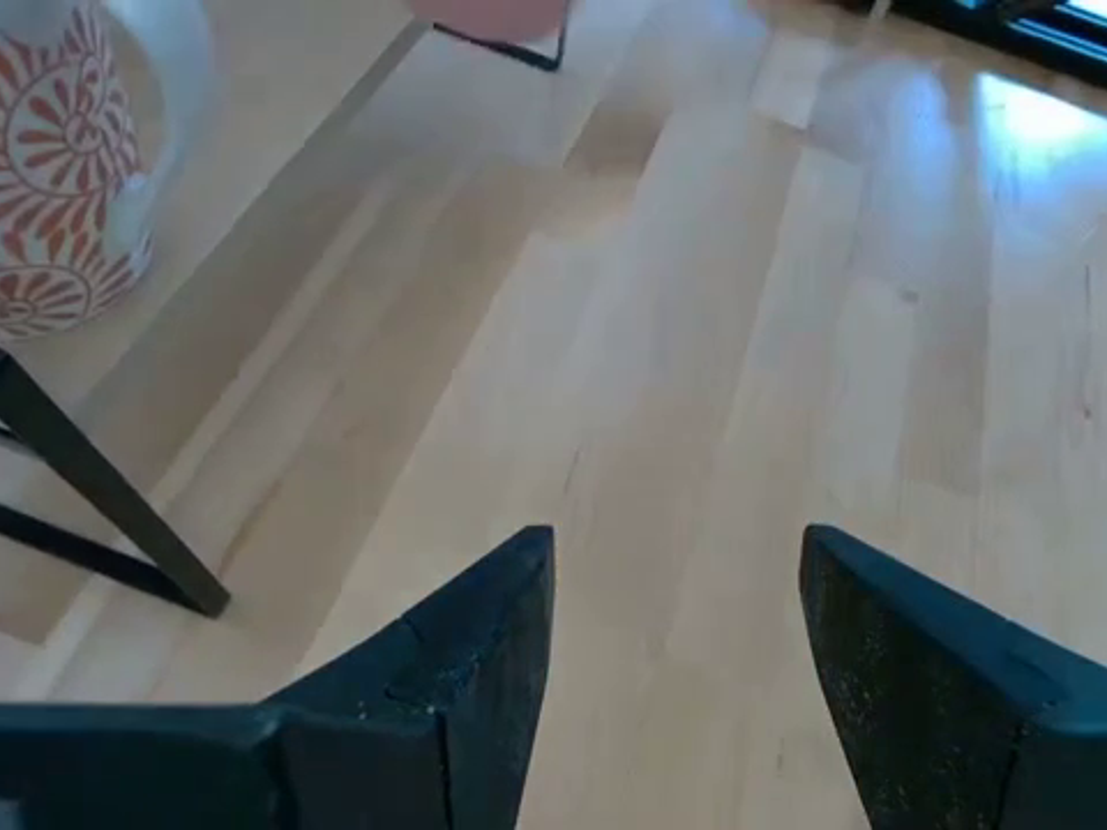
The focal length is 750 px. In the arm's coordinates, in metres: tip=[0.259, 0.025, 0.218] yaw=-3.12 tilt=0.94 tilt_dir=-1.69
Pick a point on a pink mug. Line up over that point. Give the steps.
Pink mug: pixel (8, 187)
Going straight down, the gripper lands at: (524, 775)
Gap right in the picture ≈ -0.132 m
Gap up in the picture ≈ 0.082 m
Picture right, in the arm's axes = (cos(yaw), sin(yaw)) = (cos(-3.12), sin(-3.12)) = (-1.000, -0.022)
Picture up, in the arm's axes = (-sin(yaw), cos(yaw)) = (0.022, -1.000)
Move = gap right × picture right + gap up × picture up = -0.132 × (-1.000, -0.022) + 0.082 × (0.022, -1.000) = (0.134, -0.079) m
New position = tip + move = (0.259, 0.025) + (0.134, -0.079) = (0.393, -0.054) m
Length of the move = √(0.134² + (-0.079)²) = 0.156 m
Already lined up (within 0.02 m)? 0.156 ≥ 0.02, so no
